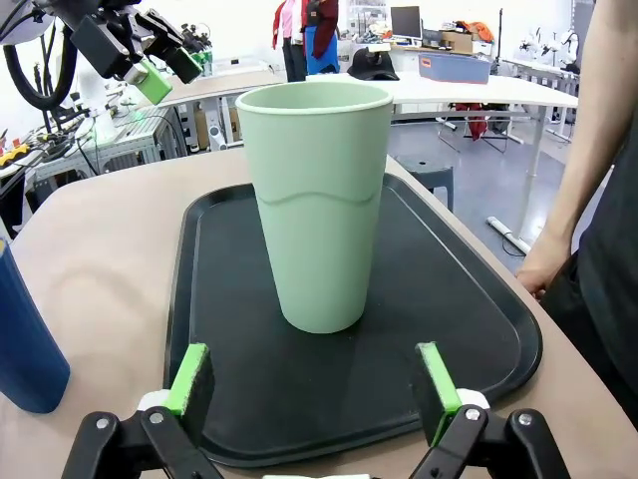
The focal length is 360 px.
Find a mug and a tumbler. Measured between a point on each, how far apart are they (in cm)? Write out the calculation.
Mug: at (25, 338), depth ≈ 17.2 cm
Tumbler: at (320, 204), depth ≈ 18.8 cm
Gap in the image plane ≈ 20.9 cm
Depth gap = 18.8 - 17.2 = 1.6 cm
Distance = √(gap in the image plane² + depth gap²) = √(20.9² + 1.6²) = 21.0 cm
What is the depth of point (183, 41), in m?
0.335
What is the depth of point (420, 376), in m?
0.117
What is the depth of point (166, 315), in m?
0.278
